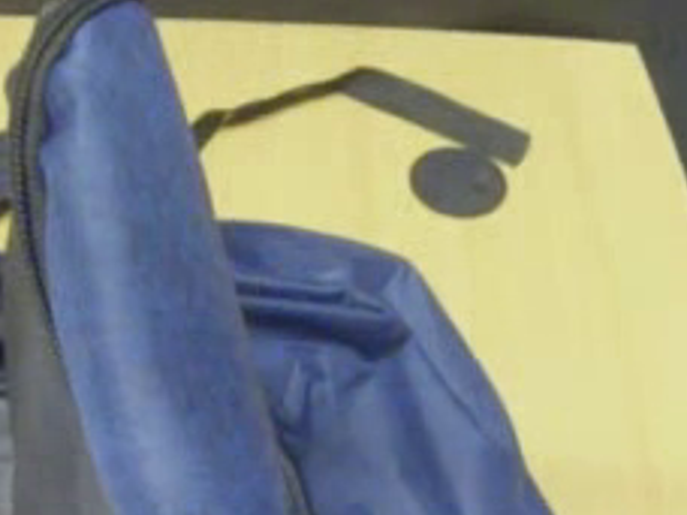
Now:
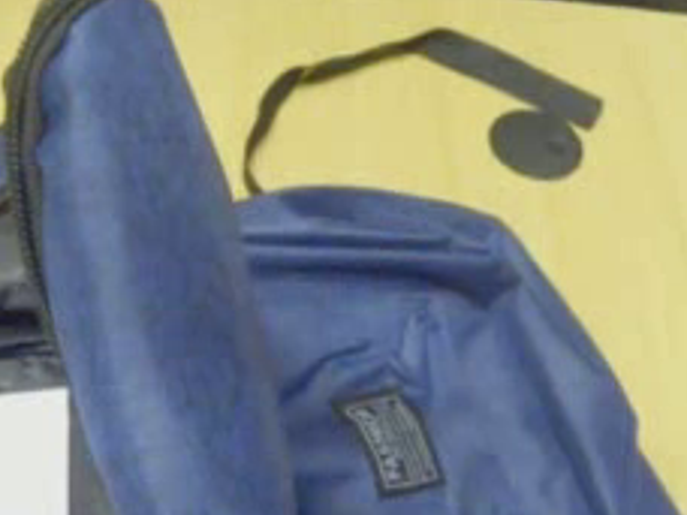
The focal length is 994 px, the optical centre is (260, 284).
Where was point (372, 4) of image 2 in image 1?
[296, 44]
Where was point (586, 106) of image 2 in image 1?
[513, 141]
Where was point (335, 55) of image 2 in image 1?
[257, 97]
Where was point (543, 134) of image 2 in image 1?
[467, 171]
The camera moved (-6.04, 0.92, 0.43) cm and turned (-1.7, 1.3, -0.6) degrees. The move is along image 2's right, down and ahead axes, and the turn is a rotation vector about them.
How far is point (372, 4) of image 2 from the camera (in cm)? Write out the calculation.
In image 1: (296, 44)
Lens distortion: too large to triangulate
Depth ≈ 64.5 cm
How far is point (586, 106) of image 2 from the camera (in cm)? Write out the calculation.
In image 1: (513, 141)
Lens distortion: too large to triangulate
Depth ≈ 59.6 cm
